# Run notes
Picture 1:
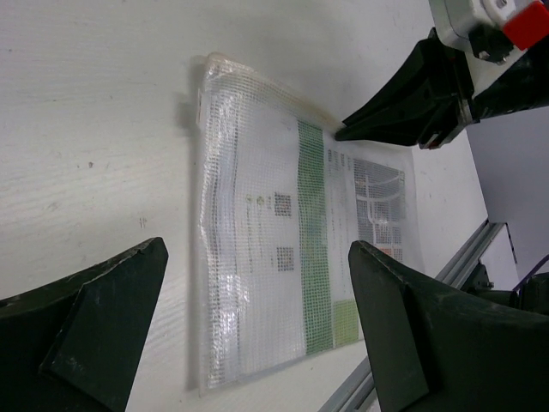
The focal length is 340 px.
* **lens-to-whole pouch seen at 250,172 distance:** 27.0 cm.
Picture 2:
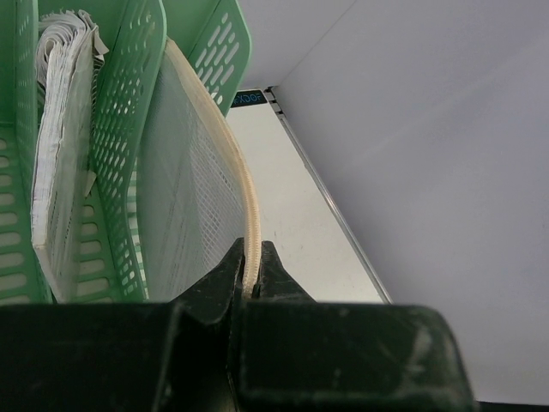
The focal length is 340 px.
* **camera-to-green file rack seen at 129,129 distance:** 32.0 cm.
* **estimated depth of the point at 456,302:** 65.6 cm.
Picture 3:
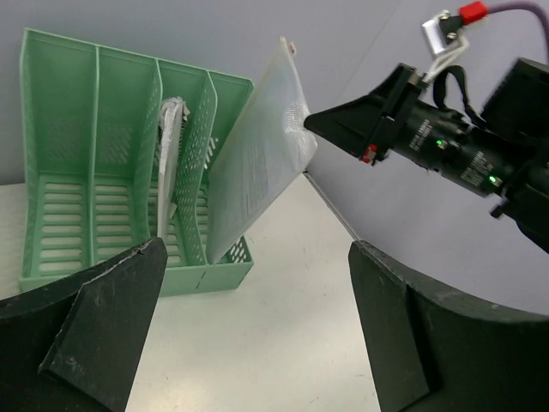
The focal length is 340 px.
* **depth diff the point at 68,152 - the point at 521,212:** 28.5 cm.
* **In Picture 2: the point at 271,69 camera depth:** 68.8 cm.
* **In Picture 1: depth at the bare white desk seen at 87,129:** 19.6 cm.
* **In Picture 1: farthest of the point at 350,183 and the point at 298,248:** The point at 350,183.
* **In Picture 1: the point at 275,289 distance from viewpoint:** 27.2 cm.
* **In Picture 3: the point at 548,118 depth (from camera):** 27.0 cm.
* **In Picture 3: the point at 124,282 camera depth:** 11.1 cm.
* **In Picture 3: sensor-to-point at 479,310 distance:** 7.1 cm.
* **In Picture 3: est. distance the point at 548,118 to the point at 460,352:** 29.8 cm.
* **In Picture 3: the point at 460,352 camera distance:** 6.3 cm.
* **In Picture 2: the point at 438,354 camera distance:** 3.1 cm.
